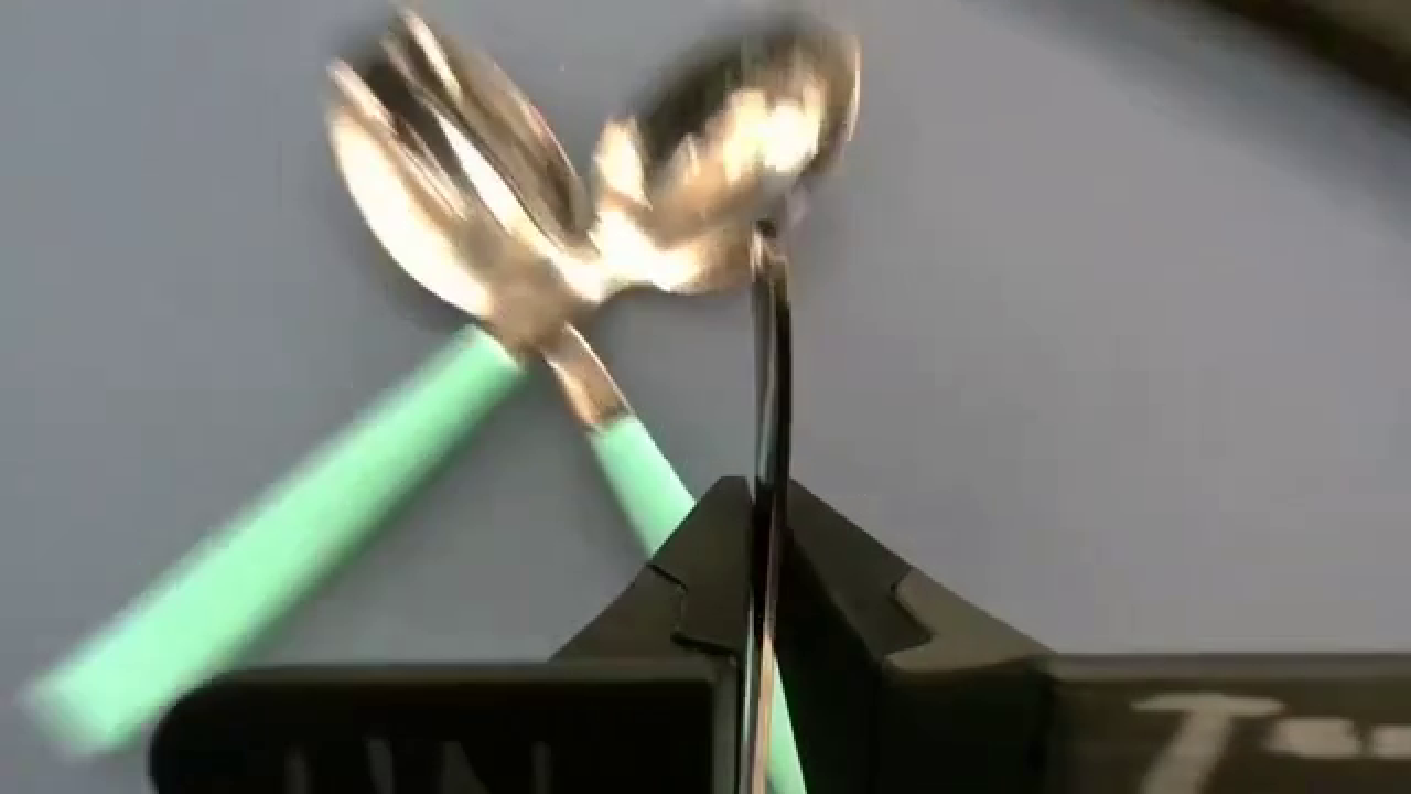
I'm about to grab the pale teal handle located at (237, 583). How wide is it, in cm? Round it. 2
